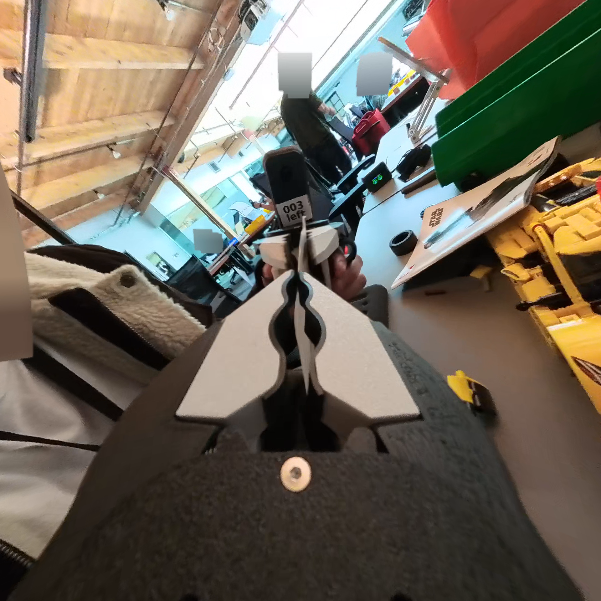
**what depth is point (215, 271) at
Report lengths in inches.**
90.3 inches

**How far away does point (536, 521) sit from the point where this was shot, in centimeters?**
13.8 centimeters

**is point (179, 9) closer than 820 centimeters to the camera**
yes

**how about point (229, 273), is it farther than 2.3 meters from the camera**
yes

